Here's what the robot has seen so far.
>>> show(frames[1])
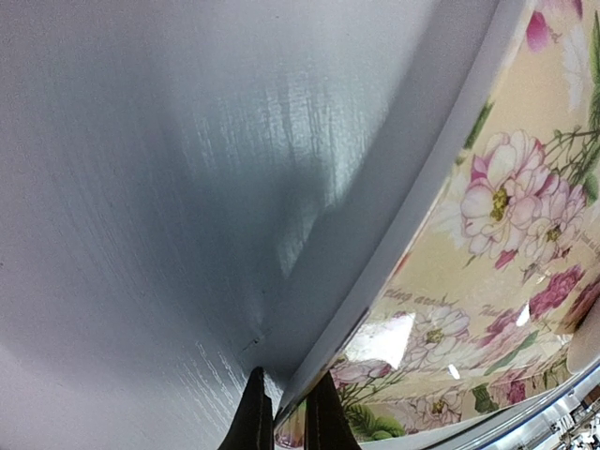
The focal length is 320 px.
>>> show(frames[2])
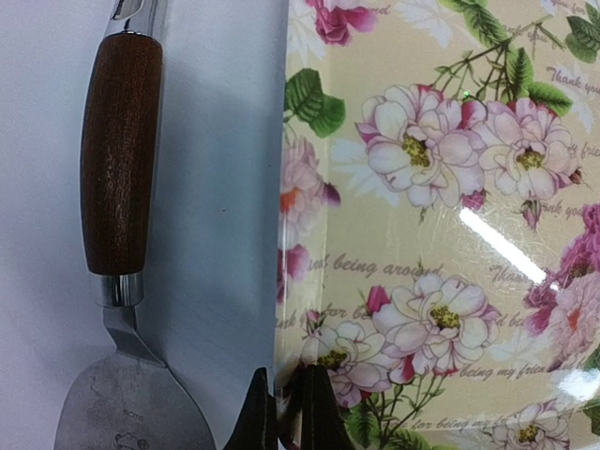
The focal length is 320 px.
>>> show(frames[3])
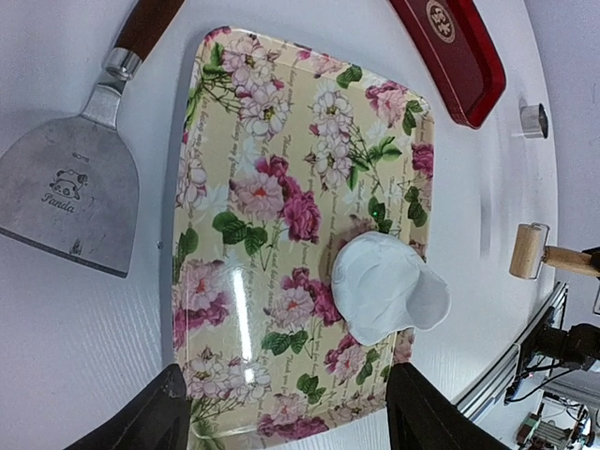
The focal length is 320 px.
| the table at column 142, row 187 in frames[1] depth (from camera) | 2.3 inches. |
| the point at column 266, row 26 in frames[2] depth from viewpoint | 3.8 inches. |
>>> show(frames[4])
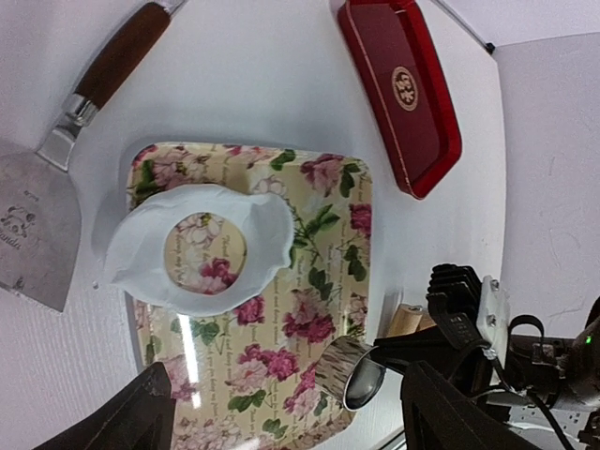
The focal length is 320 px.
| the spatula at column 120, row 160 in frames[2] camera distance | 3.3 inches. |
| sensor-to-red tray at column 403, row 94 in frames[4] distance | 13.5 inches. |
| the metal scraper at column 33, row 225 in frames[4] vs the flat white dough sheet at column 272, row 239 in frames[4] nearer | The metal scraper. |
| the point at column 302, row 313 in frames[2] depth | 3.5 inches. |
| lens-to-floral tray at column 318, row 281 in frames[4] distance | 11.0 inches. |
